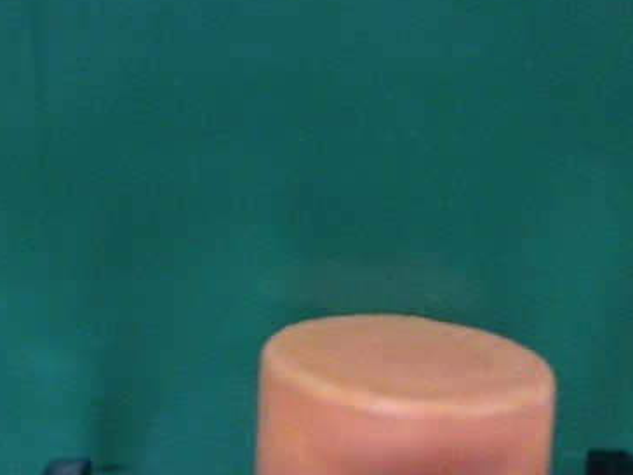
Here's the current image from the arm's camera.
Tell me the distance between the camera and the surface at <30, 239>.
(A) 0.143 m
(B) 0.248 m
(A)
Say the depth of the surface at <206, 263>.
(A) 0.058 m
(B) 0.093 m
(C) 0.037 m
(D) 0.147 m
(D)
For this image, is the surface at <459, 456> less than 0.22 m away from the camera?
(A) Yes
(B) No
(A)
Estimate how far from the lens the surface at <519, 246> is.
(A) 0.097 m
(B) 0.150 m
(B)
Guess how far the surface at <176, 160> is from the lens.
(A) 0.071 m
(B) 0.571 m
(C) 0.285 m
(D) 0.143 m
(D)
Taking depth into account, what's the distance between the surface at <322, 66> and the surface at <206, 263>?
(A) 0.076 m
(B) 0.041 m
(C) 0.142 m
(B)
